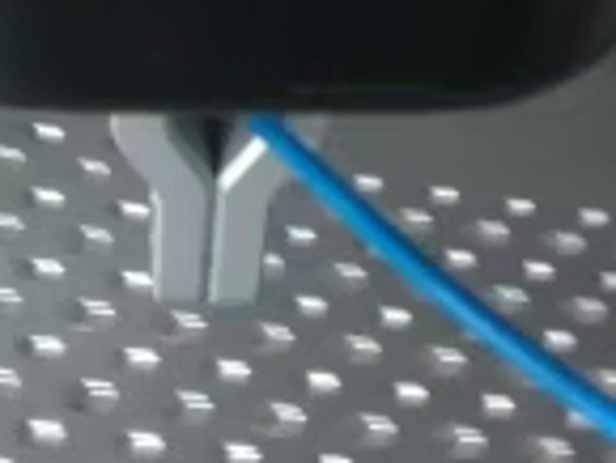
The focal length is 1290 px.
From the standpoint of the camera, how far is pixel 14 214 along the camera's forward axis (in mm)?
278

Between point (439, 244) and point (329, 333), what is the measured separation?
0.044m

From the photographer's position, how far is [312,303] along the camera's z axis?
294 millimetres

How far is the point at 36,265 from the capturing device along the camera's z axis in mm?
274

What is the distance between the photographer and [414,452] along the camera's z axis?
0.277m

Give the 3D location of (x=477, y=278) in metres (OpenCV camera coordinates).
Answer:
(0.039, 0.011, 0.314)

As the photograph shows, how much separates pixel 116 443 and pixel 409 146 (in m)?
0.122

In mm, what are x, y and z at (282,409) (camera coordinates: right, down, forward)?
(-5, 37, 273)

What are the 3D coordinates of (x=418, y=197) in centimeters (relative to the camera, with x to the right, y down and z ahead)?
(2.7, -0.8, 32.4)

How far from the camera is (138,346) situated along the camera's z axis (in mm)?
268

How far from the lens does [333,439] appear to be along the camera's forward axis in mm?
272

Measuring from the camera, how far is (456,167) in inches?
13.22

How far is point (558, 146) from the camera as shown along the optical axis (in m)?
0.355

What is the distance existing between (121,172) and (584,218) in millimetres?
121

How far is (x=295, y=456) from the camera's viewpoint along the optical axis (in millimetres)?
266
